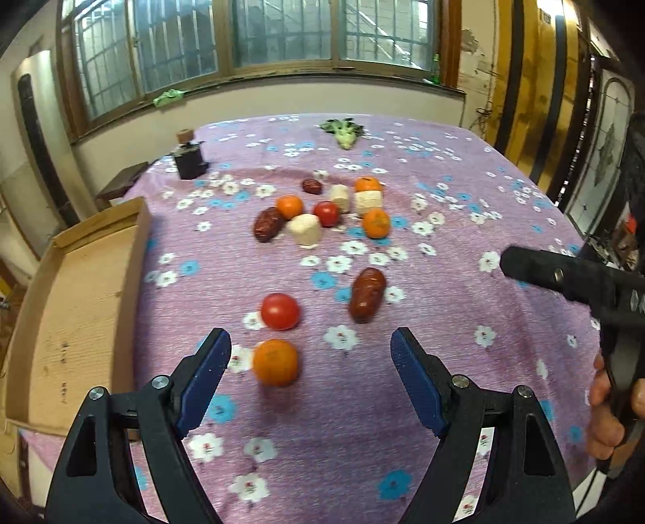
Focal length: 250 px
the tomato at <278, 312> width across (cm): 3.0
range to the leafy green vegetable at <346, 132> (cm): 46.9
the tomato at <278, 312> depth from viewpoint (cm): 18.4
